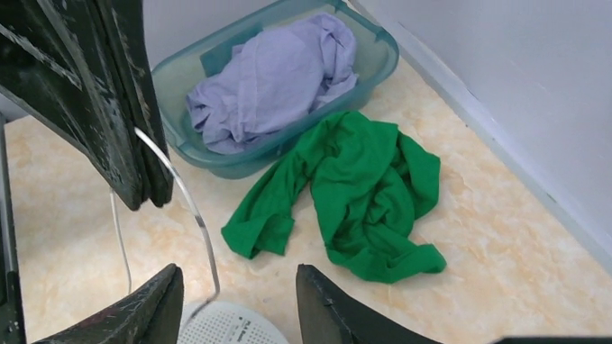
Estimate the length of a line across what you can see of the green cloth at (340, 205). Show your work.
True size ≈ 20.5 cm
Edge pixels: (331, 260), (358, 112)
Apparent size = √((358 - 331)² + (260 - 112)²) = 150 px
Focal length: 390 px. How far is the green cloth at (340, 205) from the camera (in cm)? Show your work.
Distance from the camera = focal length × true size / apparent size = 390 × 20.5 / 150 = 53.3 cm
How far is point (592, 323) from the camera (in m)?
0.443
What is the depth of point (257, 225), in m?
0.507
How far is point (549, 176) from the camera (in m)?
0.532
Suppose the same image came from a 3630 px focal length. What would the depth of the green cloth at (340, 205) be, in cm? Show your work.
Distance from the camera = focal length × true size / apparent size = 3630 × 20.5 / 150 = 496.1 cm
